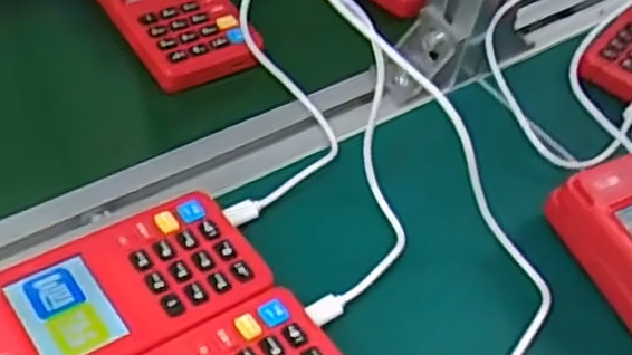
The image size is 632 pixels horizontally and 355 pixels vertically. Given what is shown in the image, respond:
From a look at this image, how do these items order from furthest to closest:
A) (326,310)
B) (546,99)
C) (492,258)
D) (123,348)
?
(546,99) > (492,258) > (326,310) > (123,348)

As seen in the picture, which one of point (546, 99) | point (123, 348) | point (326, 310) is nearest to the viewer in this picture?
point (123, 348)

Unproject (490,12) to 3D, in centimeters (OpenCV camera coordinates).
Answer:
(10.2, -9.6, 48.6)

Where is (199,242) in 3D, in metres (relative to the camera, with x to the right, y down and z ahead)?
(-0.056, 0.031, 0.390)

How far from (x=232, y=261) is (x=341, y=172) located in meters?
0.097

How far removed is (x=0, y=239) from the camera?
41.3 centimetres

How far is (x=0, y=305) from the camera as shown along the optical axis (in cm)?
34.8

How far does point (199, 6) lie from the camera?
1.698ft

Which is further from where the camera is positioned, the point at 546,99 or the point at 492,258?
the point at 546,99

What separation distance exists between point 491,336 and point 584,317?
5.6cm

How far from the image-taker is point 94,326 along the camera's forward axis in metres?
0.353

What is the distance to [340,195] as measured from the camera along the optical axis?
456 millimetres

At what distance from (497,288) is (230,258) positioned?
5.33 inches

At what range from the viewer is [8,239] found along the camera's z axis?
41.4cm

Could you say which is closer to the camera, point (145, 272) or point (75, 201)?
point (145, 272)

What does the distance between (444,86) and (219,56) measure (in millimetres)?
142

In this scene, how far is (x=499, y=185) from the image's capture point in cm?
45.3

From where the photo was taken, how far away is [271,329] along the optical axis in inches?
14.34

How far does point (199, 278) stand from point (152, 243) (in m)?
0.029

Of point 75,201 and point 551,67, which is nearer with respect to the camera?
point 75,201

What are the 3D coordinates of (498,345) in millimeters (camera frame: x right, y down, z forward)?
(87, 80, 391)

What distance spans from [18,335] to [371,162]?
195 mm

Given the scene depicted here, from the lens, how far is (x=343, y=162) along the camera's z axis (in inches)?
17.95
